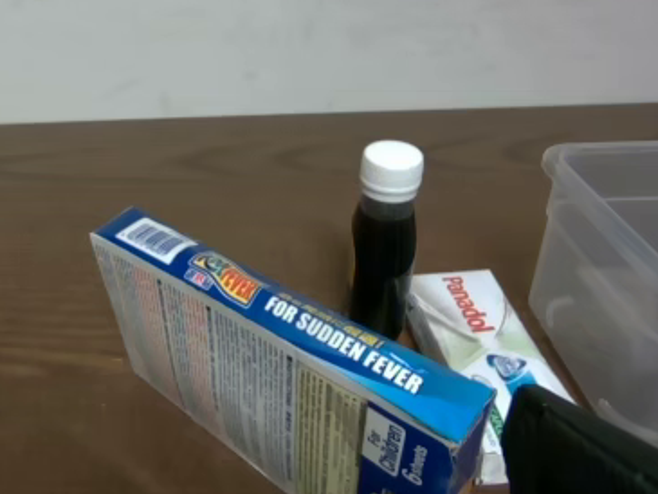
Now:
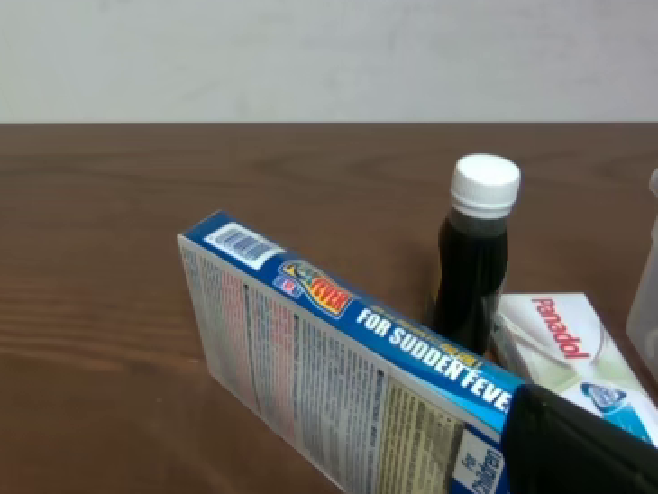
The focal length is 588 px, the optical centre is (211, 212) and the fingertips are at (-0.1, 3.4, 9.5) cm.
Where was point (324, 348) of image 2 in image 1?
[236, 338]
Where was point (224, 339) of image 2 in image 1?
[143, 336]
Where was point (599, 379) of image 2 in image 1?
[502, 350]
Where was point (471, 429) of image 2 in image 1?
[374, 407]
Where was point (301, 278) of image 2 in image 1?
[212, 270]
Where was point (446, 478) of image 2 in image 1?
[356, 456]
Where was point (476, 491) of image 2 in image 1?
[383, 466]
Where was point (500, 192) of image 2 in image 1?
[405, 176]
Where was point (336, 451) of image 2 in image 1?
[256, 439]
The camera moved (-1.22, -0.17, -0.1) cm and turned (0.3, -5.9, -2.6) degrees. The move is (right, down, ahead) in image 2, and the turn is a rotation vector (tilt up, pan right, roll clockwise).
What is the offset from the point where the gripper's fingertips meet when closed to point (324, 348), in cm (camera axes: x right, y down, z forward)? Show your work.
Same point in image 1: (236, 338)
Lens distortion: small
Without the rotation = (236, 338) rotated by (-0.3, 5.9, 2.6) degrees = (291, 345)
Shift in x = 291 - 324 = -33 px
Pixels from centre = 291 - 211 = 80 px
Depth = (focal length * move right - pixels from centre * move ahead) / shift = (588 * (-1.22) - 80 * (-0.1)) / (-33) = (-717.36 - (-8)) / (-33) = -709.36 / (-33) = 21.5 cm
Right of the camera = (x - centre x) * depth / focal length = (324 - 211) * 21.5 / 588 = 4.1 cm
Down from the camera = (y - centre y) * depth / focal length = (348 - 212) * 21.5 / 588 = 5.0 cm
From the fingertips = (right, down, depth) - fingertips = (4.1, 5.0, 21.5) - (-0.1, 3.4, 9.5) = (4.2, 1.6, 12.0) cm
Between the fingers? no
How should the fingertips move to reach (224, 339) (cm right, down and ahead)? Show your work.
Same point in image 1: (143, 336)
Lens distortion: small
Without the rotation = (143, 336) rotated by (-0.3, 5.9, 2.6) degrees = (198, 337)
Shift in x = 198 - 224 = -26 px
Pixels from centre = 198 - 211 = -13 px
Depth = (focal length * move right - pixels from centre * move ahead) / shift = (588 * (-1.22) - (-13) * (-0.1)) / (-26) = (-717.36 - 1.3) / (-26) = -718.66 / (-26) = 27.6 cm
Right of the camera = (x - centre x) * depth / focal length = (224 - 211) * 27.6 / 588 = 0.6 cm
Down from the camera = (y - centre y) * depth / focal length = (339 - 212) * 27.6 / 588 = 6.0 cm
From the fingertips = (right, down, depth) - fingertips = (0.6, 6.0, 27.6) - (-0.1, 3.4, 9.5) = (0.7, 2.6, 18.1) cm
Between the fingers? no
